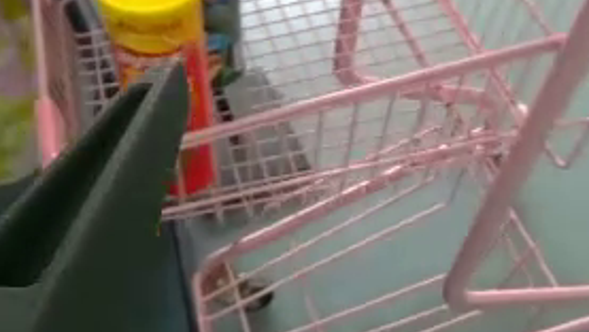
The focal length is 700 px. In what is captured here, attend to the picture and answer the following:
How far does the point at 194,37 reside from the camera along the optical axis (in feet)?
1.60

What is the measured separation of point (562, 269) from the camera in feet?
3.92

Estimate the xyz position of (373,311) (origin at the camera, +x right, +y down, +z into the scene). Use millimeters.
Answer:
(135, 243, 1184)

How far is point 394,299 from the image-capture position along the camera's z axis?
117.9 cm

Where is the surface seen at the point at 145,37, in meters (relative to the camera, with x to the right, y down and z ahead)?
(-0.097, -0.086, 0.474)

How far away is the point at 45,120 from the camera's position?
0.53 metres

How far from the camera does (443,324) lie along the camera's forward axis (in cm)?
113.3

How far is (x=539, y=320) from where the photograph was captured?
1125mm

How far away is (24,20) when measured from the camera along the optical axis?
2.354ft

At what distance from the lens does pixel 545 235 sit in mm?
1234

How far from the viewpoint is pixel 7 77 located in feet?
2.31

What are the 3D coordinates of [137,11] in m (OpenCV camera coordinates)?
(-0.098, -0.099, 0.456)
